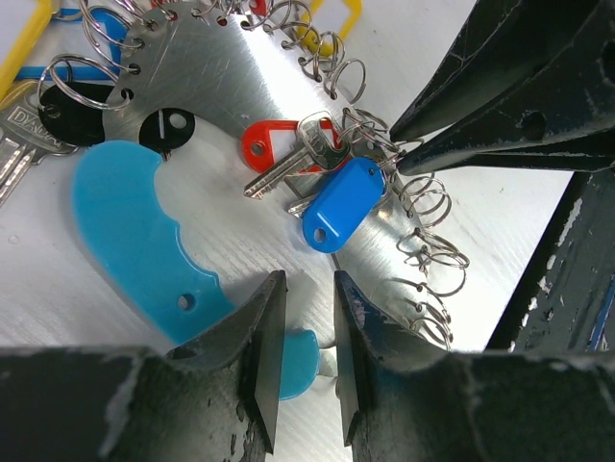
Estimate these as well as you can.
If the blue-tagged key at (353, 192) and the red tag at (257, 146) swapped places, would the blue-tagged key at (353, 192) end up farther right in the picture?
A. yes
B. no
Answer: B. no
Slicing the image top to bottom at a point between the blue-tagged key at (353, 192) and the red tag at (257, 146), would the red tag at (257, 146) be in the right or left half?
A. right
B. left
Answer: B. left
